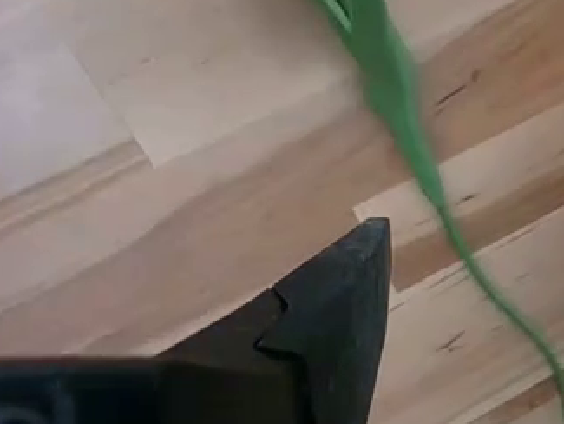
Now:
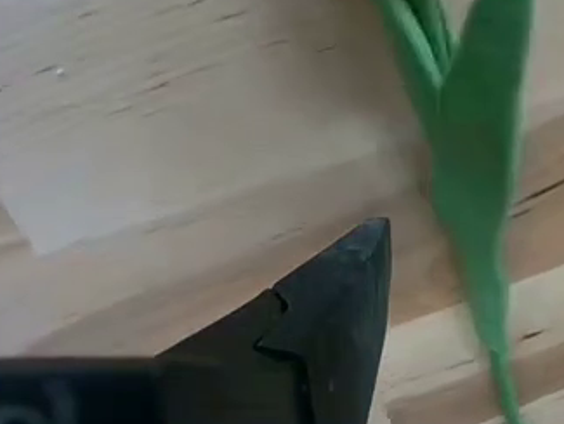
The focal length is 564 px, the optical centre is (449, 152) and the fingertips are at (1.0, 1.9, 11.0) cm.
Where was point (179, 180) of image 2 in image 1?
[225, 115]
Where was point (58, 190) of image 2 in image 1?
[161, 127]
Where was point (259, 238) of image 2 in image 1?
[275, 147]
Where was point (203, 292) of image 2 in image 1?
[249, 183]
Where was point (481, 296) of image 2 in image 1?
[423, 175]
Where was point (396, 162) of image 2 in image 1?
[347, 89]
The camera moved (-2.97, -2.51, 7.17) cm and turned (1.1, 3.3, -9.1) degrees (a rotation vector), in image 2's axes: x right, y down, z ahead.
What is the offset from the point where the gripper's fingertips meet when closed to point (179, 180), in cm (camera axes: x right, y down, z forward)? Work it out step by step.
In image 1: (225, 115)
Lens distortion: small
With the camera's turn undone = (225, 115) rotated by (-1.1, -3.3, 9.1) degrees = (195, 87)
Disparity in y = 87 − 180 = -93 px
Pixels from centre = 87 − 152 = -65 px
Depth = (focal length × move down − pixels from centre × move ahead) ÷ disparity = (564 × (-2.51) − (-65) × 7.17) ÷ (-93) = (-1415.64 − (-466.05)) ÷ (-93) = -949.59 ÷ (-93) = 10.2 cm
Right of the camera = (x − centre x) × depth ÷ focal length = (179 − 449) × 10.2 ÷ 564 = -4.9 cm
Down from the camera = (y − centre y) × depth ÷ focal length = (180 − 152) × 10.2 ÷ 564 = 0.5 cm
Offset = (right, down, depth) − fingertips = (-4.9, 0.5, 10.2) − (1.0, 1.9, 11.0) = (-5.9, -1.4, -0.8) cm
Would the fingertips close on that exact spot? no
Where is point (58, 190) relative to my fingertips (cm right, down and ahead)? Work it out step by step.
In image 1: (161, 127)
Lens distortion: small
With the camera's turn undone = (161, 127) rotated by (-1.1, -3.3, 9.1) degrees = (126, 88)
Disparity in y = 88 − 190 = -102 px
Pixels from centre = 88 − 152 = -64 px
Depth = (focal length × move down − pixels from centre × move ahead) ÷ disparity = (564 × (-2.51) − (-64) × 7.17) ÷ (-102) = (-1415.64 − (-458.88)) ÷ (-102) = -956.76 ÷ (-102) = 9.4 cm
Right of the camera = (x − centre x) × depth ÷ focal length = (58 − 449) × 9.4 ÷ 564 = -6.5 cm
Down from the camera = (y − centre y) × depth ÷ focal length = (190 − 152) × 9.4 ÷ 564 = 0.6 cm
Offset = (right, down, depth) − fingertips = (-6.5, 0.6, 9.4) − (1.0, 1.9, 11.0) = (-7.5, -1.3, -1.6) cm
Would the fingertips close on that exact spot? no
